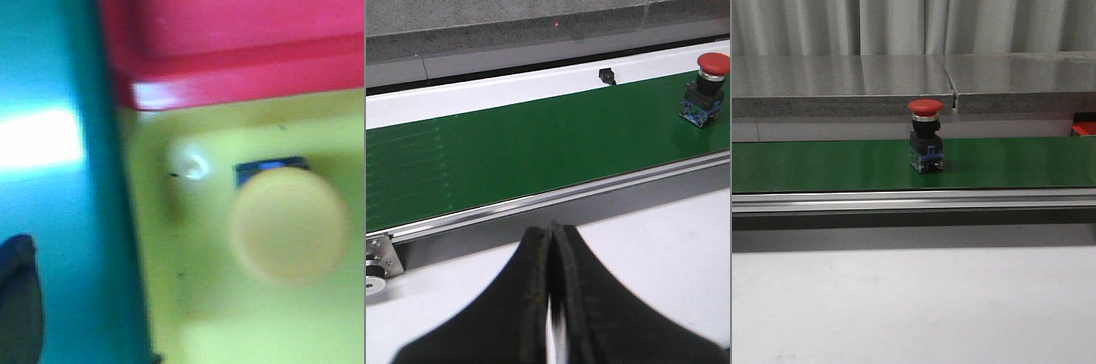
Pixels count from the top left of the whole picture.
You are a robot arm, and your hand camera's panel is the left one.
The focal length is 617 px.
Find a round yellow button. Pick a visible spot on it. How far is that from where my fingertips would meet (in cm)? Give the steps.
Where the fingertips would meet: at (214, 276), depth ≈ 11.7 cm
Round yellow button: at (289, 225), depth ≈ 19.2 cm
Forward = object depth − fingertip depth = 19.2 − 11.7 = 7.5 cm
Right of the fingertips ≈ 2.5 cm
Down from the fingertips ≈ 0.5 cm
Total distance = √(forward² + right² + down²) = √(7.5² + 2.5² + 0.5²) = 7.9 cm
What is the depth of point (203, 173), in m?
0.27
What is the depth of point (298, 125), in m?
0.27
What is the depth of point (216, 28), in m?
0.27
